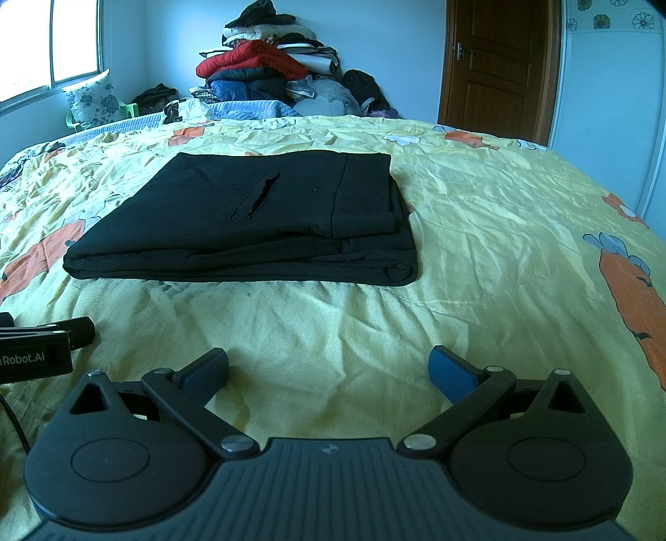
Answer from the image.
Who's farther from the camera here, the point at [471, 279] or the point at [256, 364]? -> point at [471, 279]
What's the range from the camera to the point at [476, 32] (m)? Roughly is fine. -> 1.58
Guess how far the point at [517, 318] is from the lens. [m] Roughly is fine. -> 0.17
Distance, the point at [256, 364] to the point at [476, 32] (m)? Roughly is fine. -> 2.61
